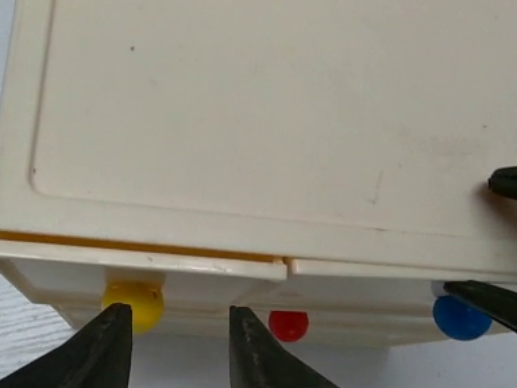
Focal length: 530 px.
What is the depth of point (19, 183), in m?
0.132
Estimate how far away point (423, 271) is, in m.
0.140
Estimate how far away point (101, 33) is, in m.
0.142
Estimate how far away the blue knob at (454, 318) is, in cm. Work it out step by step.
True span ≈ 1.7 cm
Opposite edges: (434, 307), (483, 334)
Span in pixels = √((483 - 434)² + (334 - 307)²) = 56 px
Distance from the camera = focal length × true span / span in pixels = 530 × 1.7 / 56 = 16.1 cm
